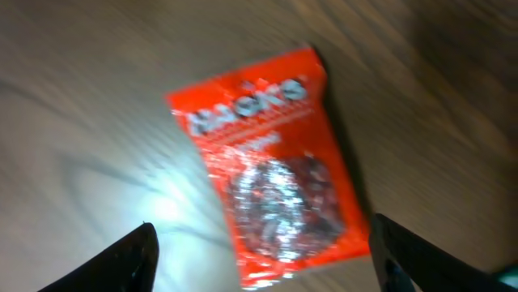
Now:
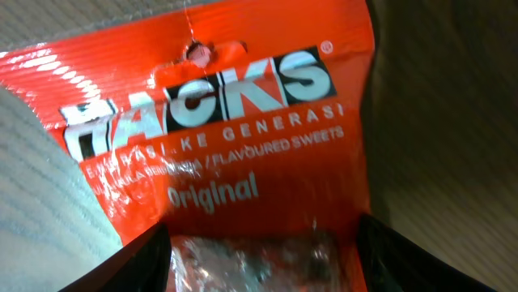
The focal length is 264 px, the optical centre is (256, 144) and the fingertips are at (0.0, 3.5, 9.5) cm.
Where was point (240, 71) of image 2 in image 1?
[263, 90]
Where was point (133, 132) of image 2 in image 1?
[221, 121]
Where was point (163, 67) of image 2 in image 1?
[229, 92]
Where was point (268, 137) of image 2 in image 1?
[280, 116]
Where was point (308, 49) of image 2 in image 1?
[292, 77]
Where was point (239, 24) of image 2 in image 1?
[262, 71]
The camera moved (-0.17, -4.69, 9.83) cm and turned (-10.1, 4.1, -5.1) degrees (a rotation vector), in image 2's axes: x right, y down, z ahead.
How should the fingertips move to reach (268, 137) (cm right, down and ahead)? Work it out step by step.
Same point in image 1: (280, 116)
Lens distortion: small
With the camera's turn undone = (280, 116) rotated by (10.1, -4.1, 5.1) degrees = (266, 69)
Parallax in y = 69 - 137 = -68 px
Pixels from centre = 69 - 144 = -75 px
Depth = (focal length × move down - pixels from centre × move ahead) / parallax = (264 × (-4.69) - (-75) × 9.83) / (-68) = (-1238.16 - (-737.25)) / (-68) = -500.91 / (-68) = 7.4 cm
Right of the camera = (x - centre x) × depth / focal length = (268 - 256) × 7.4 / 264 = 0.3 cm
Down from the camera = (y - centre y) × depth / focal length = (137 - 144) × 7.4 / 264 = -0.2 cm
Offset = (right, down, depth) - fingertips = (0.3, -0.2, 7.4) - (0.0, 3.5, 9.5) = (0.3, -3.7, -2.1) cm
If I closed now, would that point be between the fingertips? no
